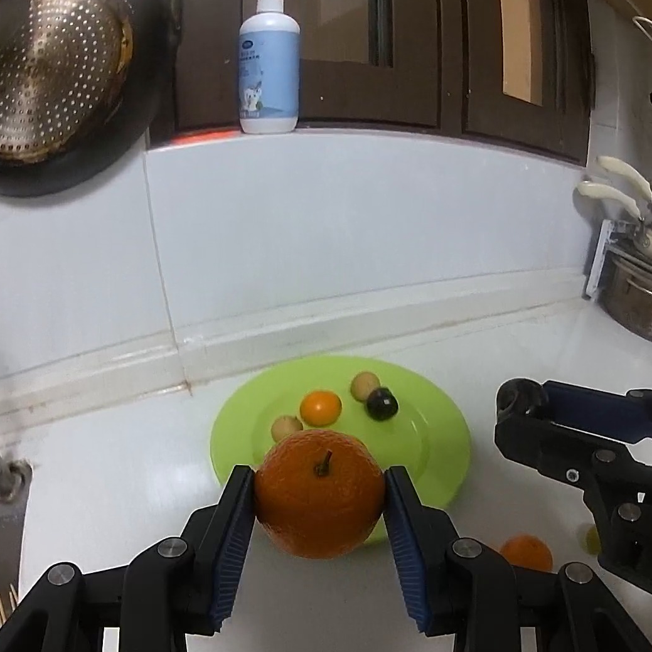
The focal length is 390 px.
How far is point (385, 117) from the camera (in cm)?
39.2
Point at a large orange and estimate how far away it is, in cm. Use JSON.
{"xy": [317, 485], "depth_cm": 10.1}
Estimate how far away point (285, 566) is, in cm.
23.9
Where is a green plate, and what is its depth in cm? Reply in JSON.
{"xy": [425, 437], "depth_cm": 32.3}
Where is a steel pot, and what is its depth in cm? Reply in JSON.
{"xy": [642, 301], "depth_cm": 47.2}
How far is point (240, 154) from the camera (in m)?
0.306
